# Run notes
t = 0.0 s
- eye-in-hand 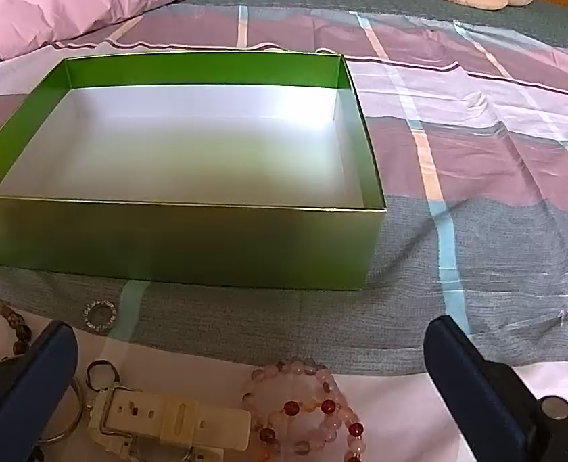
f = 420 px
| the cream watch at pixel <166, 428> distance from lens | 14.8 centimetres |
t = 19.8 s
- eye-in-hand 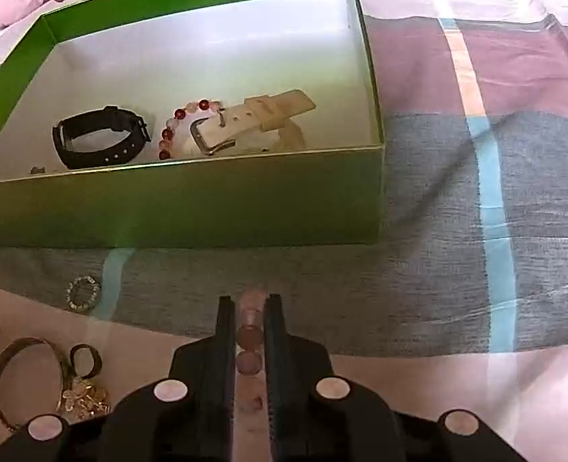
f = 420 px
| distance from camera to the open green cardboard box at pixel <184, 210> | 18.9 centimetres |
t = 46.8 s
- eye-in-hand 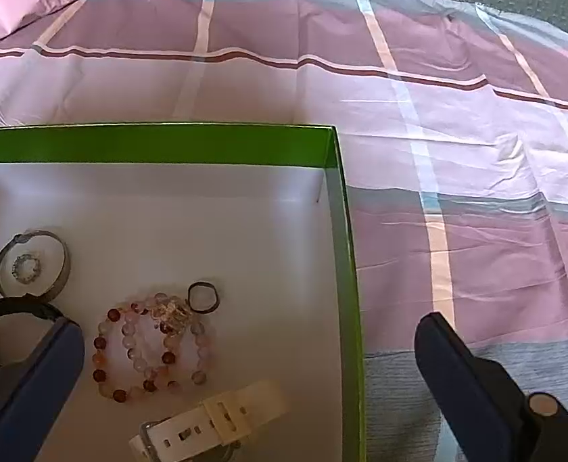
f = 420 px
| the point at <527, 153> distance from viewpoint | 32.6 centimetres |
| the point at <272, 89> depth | 35.8 centimetres |
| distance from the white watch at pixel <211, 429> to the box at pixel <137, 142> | 16.8 centimetres |
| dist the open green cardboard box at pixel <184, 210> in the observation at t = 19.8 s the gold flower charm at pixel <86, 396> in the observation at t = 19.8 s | 10.9 centimetres |
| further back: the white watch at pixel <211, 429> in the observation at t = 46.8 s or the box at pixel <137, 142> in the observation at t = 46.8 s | the box |
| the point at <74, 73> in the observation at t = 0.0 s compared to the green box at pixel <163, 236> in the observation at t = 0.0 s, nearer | the green box at pixel <163, 236> in the observation at t = 0.0 s |
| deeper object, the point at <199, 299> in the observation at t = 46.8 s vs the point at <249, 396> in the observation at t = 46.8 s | the point at <199, 299> in the observation at t = 46.8 s |
